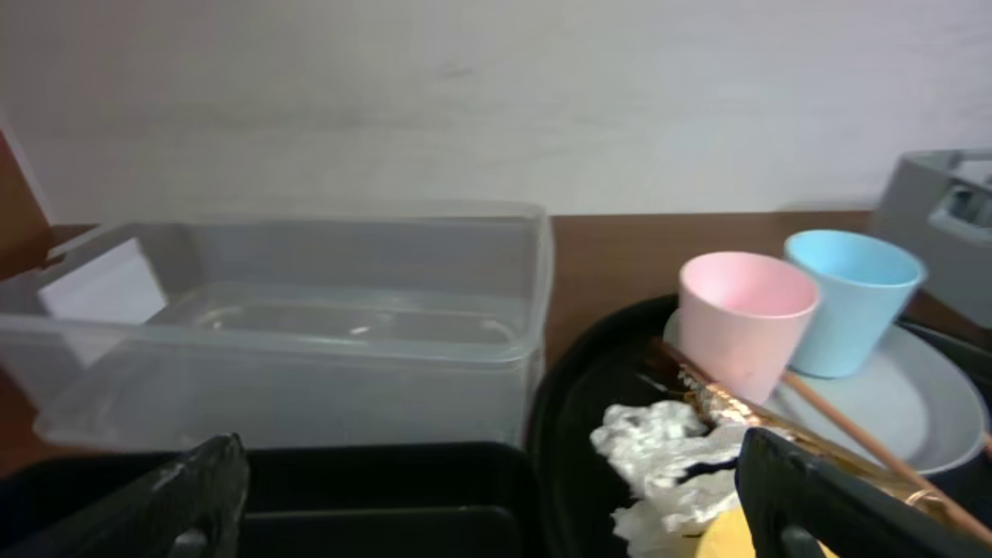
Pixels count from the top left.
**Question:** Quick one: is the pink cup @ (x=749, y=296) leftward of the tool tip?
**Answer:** No.

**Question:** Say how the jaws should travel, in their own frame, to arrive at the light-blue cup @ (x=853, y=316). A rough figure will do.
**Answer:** 22 centimeters right, then 9 centimeters down, then 20 centimeters forward.

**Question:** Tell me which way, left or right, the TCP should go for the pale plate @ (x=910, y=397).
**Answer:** Right.

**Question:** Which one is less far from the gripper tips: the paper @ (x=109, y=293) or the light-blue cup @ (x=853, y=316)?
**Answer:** The light-blue cup.

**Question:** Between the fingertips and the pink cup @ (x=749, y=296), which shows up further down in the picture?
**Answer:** The fingertips.

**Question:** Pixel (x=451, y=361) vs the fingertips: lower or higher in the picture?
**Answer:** Higher.

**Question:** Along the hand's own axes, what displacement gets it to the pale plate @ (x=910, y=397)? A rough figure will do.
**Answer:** 28 centimeters right, then 14 centimeters down, then 19 centimeters forward.

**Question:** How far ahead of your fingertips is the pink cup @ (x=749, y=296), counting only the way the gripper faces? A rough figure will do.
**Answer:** 22 centimeters.

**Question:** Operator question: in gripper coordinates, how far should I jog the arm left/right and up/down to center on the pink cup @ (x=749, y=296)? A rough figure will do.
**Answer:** 16 centimeters right, then 8 centimeters down.

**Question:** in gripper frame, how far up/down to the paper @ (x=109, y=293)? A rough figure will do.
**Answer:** 9 centimeters down.

